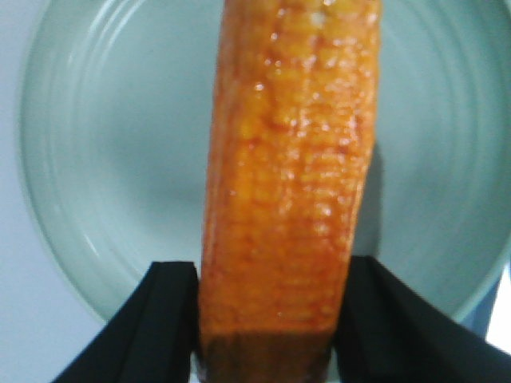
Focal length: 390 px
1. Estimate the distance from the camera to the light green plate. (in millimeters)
179
